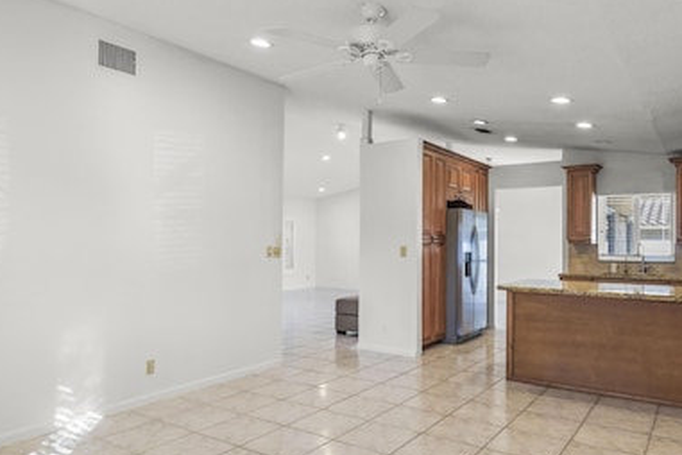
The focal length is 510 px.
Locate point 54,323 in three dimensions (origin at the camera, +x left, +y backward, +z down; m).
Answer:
(1.94, -3.53, 0.66)

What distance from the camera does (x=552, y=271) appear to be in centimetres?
1091

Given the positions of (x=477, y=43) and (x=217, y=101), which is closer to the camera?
(x=477, y=43)

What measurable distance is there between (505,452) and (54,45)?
3.97 metres

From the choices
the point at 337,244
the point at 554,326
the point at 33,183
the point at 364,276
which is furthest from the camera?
the point at 337,244

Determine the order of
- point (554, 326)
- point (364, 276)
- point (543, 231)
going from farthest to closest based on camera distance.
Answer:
1. point (543, 231)
2. point (364, 276)
3. point (554, 326)

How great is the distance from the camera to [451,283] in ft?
21.1

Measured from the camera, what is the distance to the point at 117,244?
3891mm

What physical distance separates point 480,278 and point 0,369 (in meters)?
5.52

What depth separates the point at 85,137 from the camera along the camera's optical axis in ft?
12.2

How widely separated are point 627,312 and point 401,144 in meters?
2.97

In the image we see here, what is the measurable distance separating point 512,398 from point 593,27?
114 inches

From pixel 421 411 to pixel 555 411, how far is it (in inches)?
41.9

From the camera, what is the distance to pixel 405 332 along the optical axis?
229 inches

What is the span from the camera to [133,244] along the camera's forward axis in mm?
3985

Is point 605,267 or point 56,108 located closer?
point 56,108

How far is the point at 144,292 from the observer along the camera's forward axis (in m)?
4.05

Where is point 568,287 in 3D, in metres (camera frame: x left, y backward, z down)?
(-2.07, -4.54, 0.55)

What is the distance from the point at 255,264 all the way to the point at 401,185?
2.00m

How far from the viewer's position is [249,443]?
3.28m

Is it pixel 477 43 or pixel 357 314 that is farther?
pixel 357 314

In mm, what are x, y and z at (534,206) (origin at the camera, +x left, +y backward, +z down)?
(-4284, -11139, -440)

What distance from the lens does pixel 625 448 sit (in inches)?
125
